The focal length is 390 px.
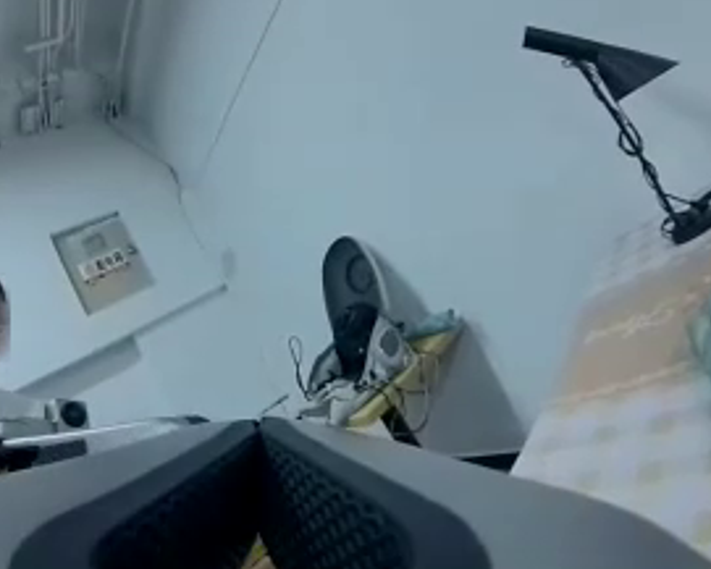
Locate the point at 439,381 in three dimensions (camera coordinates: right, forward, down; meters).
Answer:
(0.368, 1.761, 0.421)

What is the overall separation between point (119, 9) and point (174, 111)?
75.7cm

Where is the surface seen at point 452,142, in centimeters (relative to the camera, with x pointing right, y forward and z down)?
(32.8, 125.6, -45.0)

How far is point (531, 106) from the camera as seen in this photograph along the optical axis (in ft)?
3.479

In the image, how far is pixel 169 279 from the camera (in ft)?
7.365

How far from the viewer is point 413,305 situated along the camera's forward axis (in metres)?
1.674

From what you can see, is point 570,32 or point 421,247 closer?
point 570,32

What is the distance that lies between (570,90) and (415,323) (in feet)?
3.436

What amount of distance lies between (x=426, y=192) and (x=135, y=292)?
1740 millimetres

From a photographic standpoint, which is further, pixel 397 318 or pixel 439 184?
pixel 397 318

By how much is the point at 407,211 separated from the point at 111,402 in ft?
5.971

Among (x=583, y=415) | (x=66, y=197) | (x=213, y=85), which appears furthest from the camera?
(x=66, y=197)

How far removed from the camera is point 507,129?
1133 mm

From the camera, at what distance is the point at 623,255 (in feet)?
2.920

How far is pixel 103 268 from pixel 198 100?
3.770 ft

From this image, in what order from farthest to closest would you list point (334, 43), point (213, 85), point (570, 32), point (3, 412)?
point (213, 85), point (334, 43), point (570, 32), point (3, 412)

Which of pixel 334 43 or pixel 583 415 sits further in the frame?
pixel 334 43

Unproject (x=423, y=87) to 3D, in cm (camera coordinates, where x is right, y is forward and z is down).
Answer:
(24.4, 121.7, -63.1)

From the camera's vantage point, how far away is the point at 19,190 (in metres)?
1.822

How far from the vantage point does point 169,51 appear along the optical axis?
1851mm

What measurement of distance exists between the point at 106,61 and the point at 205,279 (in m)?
1.619

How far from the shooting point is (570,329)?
4.243 feet

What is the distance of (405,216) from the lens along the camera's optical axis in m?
1.504
